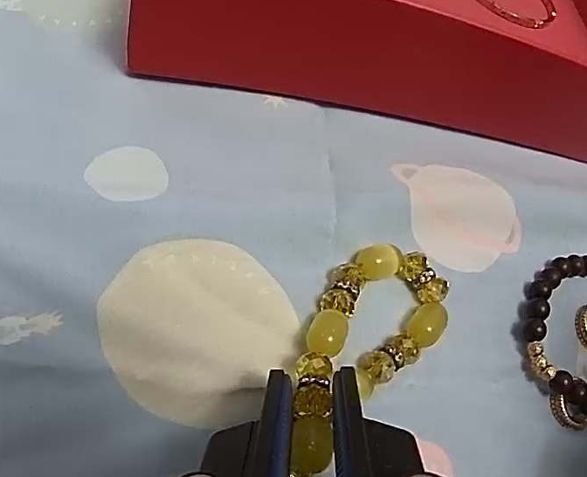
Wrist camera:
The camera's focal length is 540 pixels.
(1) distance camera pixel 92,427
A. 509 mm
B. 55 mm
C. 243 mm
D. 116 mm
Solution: D
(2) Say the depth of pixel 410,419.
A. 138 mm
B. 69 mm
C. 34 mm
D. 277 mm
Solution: A
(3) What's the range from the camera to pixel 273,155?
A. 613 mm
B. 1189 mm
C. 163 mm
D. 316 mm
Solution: C
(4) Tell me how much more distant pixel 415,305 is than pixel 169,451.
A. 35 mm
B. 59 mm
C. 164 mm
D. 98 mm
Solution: A
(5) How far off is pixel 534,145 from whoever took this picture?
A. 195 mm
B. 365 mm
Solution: A
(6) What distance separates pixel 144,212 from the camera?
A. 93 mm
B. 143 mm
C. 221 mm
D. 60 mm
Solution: B
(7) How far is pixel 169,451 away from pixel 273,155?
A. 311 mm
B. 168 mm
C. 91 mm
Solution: C
